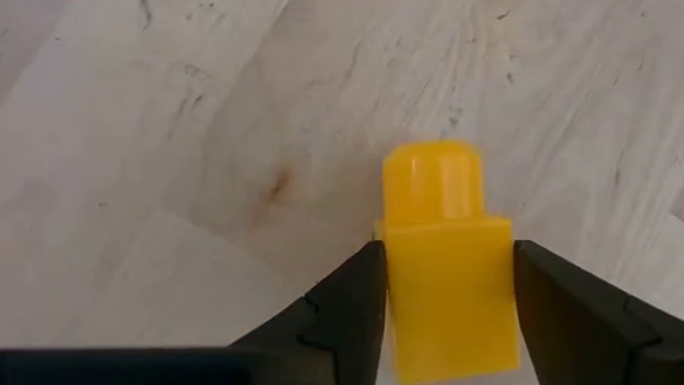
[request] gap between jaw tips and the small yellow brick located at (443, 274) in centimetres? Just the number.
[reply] 0.8
